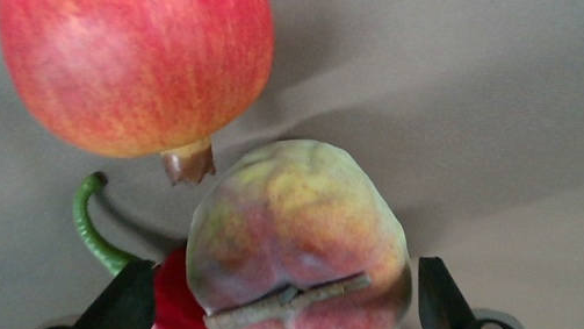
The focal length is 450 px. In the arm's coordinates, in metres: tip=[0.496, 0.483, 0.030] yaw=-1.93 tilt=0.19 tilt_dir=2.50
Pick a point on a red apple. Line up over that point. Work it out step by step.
Red apple: pixel (132, 21)
Going straight down, the gripper lands at: (286, 267)
Error right in the picture ~ -0.030 m
Error up in the picture ~ 0.094 m
Picture right, in the arm's axes = (cos(yaw), sin(yaw)) = (cos(-1.93), sin(-1.93)) = (-0.352, -0.936)
Picture up, in the arm's axes = (-sin(yaw), cos(yaw)) = (0.936, -0.352)
Move = error right * picture right + error up * picture up = -0.030 * (-0.352, -0.936) + 0.094 * (0.936, -0.352) = (0.099, -0.005) m
New position = tip + move = (0.496, 0.483) + (0.099, -0.005) = (0.595, 0.478) m
Length of the move = sqrt(0.099**2 + (-0.005)**2) = 0.099 m
Lined up already (within 0.02 m)? 0.099 >= 0.02, so no
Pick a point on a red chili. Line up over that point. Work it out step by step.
Red chili: pixel (174, 324)
Going straight down, the gripper lands at: (286, 267)
Error right in the picture ~ -0.046 m
Error up in the picture ~ -0.029 m
Picture right, in the arm's axes = (cos(yaw), sin(yaw)) = (cos(-1.93), sin(-1.93)) = (-0.352, -0.936)
Picture up, in the arm's axes = (-sin(yaw), cos(yaw)) = (0.936, -0.352)
Move = error right * picture right + error up * picture up = -0.046 * (-0.352, -0.936) + (-0.029) * (0.936, -0.352) = (-0.011, 0.053) m
New position = tip + move = (0.496, 0.483) + (-0.011, 0.053) = (0.485, 0.536) m
Length of the move = sqrt((-0.011)**2 + 0.053**2) = 0.054 m
Lined up already (within 0.02 m)? 0.054 >= 0.02, so no
